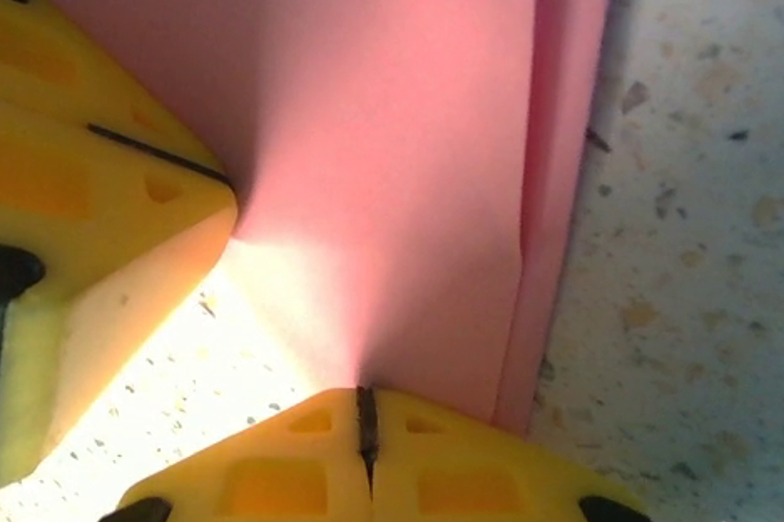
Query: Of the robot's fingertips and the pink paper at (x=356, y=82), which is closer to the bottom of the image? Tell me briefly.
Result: The robot's fingertips are nearer the bottom of the image than the pink paper at (x=356, y=82).
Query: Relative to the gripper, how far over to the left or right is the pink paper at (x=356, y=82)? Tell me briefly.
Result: Close to 0.1 in left.
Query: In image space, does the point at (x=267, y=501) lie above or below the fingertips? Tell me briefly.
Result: The point at (x=267, y=501) appears below the fingertips in the photo.
